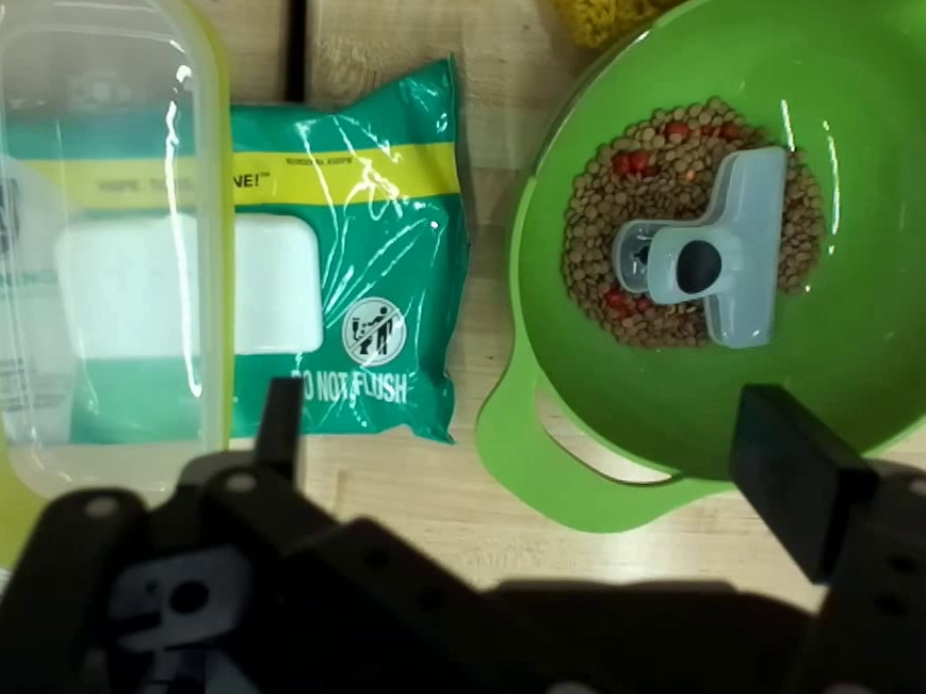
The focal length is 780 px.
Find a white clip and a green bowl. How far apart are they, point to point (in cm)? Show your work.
White clip: at (748, 255), depth ≈ 33.8 cm
Green bowl: at (914, 200), depth ≈ 32.3 cm
Gap across the image ≈ 6.5 cm
Depth gap = 33.8 − 32.3 = 1.5 cm
Total distance = √(gap across the image² + depth gap²) = √(6.5² + 1.5²) = 6.7 cm
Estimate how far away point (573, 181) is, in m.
0.346
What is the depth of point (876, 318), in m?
0.344
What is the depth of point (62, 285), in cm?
33.0
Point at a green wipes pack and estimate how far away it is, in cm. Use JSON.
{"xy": [382, 267], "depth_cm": 33.4}
